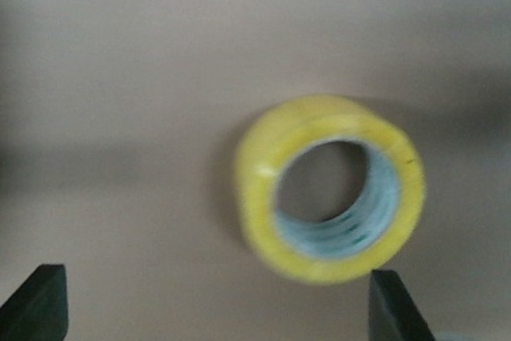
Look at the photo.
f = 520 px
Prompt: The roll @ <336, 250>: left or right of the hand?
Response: Easy: right.

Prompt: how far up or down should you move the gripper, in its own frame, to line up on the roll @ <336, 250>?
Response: Shift 0.045 meters down.

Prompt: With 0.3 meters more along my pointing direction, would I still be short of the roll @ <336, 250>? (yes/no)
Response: No.

